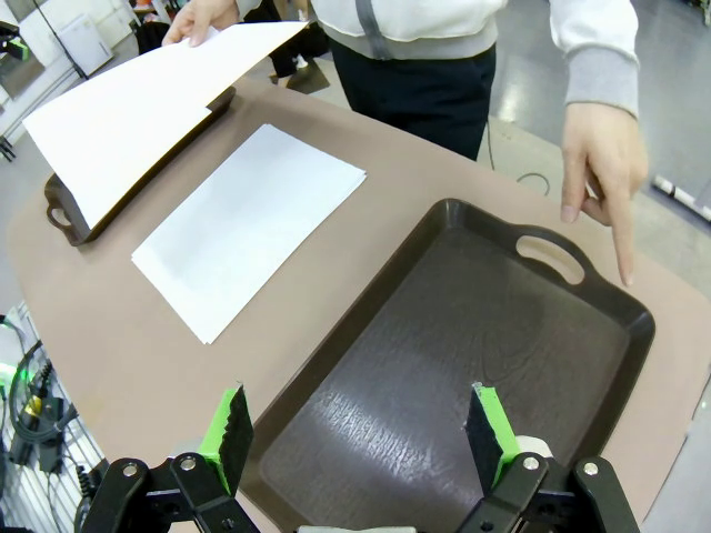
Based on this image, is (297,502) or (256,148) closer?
(297,502)

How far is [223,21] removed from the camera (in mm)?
437

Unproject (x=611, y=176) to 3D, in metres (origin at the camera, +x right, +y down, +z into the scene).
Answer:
(0.204, -0.079, 0.267)

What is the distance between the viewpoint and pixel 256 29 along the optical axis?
416 millimetres

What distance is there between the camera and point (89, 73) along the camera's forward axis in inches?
107.08

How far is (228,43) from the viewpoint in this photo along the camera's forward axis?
402mm

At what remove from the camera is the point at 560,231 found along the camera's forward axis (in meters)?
0.436

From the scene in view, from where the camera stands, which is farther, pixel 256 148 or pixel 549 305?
pixel 256 148

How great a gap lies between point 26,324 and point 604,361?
1.087 metres

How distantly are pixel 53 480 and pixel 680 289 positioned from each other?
1038 millimetres

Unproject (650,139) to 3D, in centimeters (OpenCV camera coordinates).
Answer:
(153.1, -70.3, 159.0)

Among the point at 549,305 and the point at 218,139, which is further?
the point at 218,139

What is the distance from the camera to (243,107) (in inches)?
25.34

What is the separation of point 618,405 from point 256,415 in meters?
0.370

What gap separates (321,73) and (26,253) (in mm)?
1961

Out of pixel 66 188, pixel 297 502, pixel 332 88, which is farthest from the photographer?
pixel 332 88

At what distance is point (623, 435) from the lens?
0.321 metres

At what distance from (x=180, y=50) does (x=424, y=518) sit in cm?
58.3

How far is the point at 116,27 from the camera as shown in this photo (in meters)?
2.798

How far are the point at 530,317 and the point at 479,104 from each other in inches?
17.60

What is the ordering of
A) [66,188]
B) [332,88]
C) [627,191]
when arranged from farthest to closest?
1. [332,88]
2. [66,188]
3. [627,191]

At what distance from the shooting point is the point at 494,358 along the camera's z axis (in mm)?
380

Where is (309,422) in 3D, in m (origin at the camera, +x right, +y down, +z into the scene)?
(-0.046, 0.147, 0.380)
